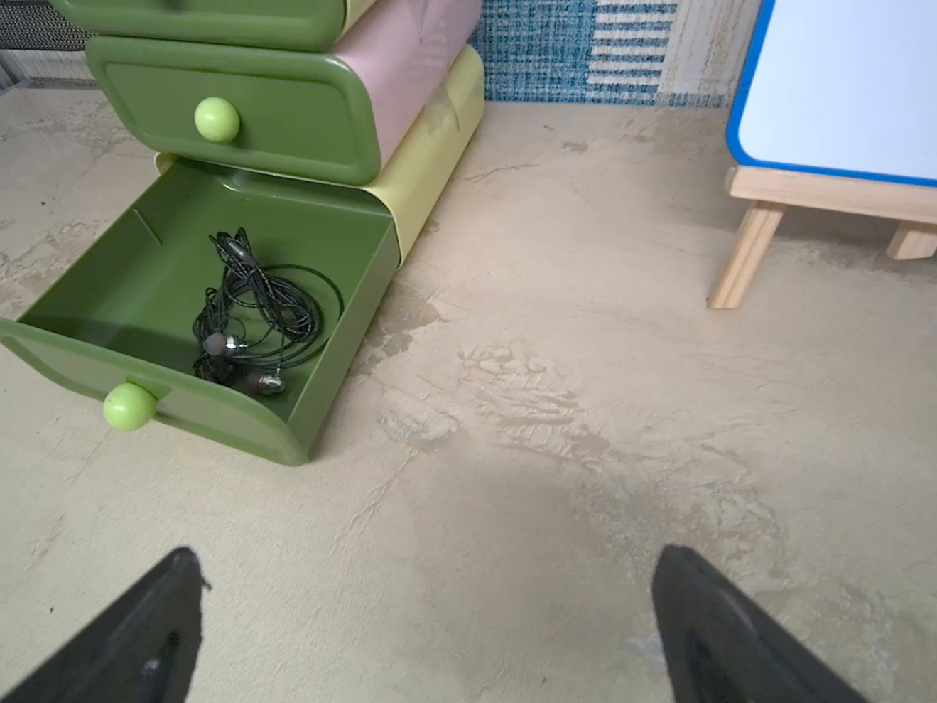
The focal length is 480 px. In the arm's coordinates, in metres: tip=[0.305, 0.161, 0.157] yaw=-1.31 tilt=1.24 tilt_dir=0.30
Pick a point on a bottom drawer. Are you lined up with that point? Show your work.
Bottom drawer: at (142, 304)
Spot straight below the gripper: (466, 699)
Offset right in the image ≈ -0.229 m
Offset up in the image ≈ 0.216 m
Image right, in the arm's axes = (cos(yaw), sin(yaw)) = (cos(-1.31), sin(-1.31)) = (0.258, -0.966)
Image up, in the arm's axes = (-sin(yaw), cos(yaw)) = (0.966, 0.258)
Move = offset right × image right + offset up × image up = -0.229 × (0.258, -0.966) + 0.216 × (0.966, 0.258) = (0.150, 0.277) m
New position = tip + move = (0.305, 0.161) + (0.150, 0.277) = (0.455, 0.438) m
Length of the move = √(0.150² + 0.277²) = 0.315 m
Lined up (within 0.02 m)? 0.315 ≥ 0.02, so no
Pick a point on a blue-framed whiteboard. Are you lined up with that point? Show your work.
Blue-framed whiteboard: at (933, 62)
Spot straight below the gripper: (466, 699)
Offset right in the image ≈ 0.228 m
Offset up in the image ≈ 0.198 m
Image right, in the arm's axes = (cos(yaw), sin(yaw)) = (cos(-1.31), sin(-1.31)) = (0.258, -0.966)
Image up, in the arm's axes = (-sin(yaw), cos(yaw)) = (0.966, 0.258)
Move = offset right × image right + offset up × image up = 0.228 × (0.258, -0.966) + 0.198 × (0.966, 0.258) = (0.250, -0.169) m
New position = tip + move = (0.305, 0.161) + (0.250, -0.169) = (0.555, -0.008) m
Length of the move = √(0.250² + (-0.169)²) = 0.302 m
Lined up (within 0.02 m)? 0.302 ≥ 0.02, so no
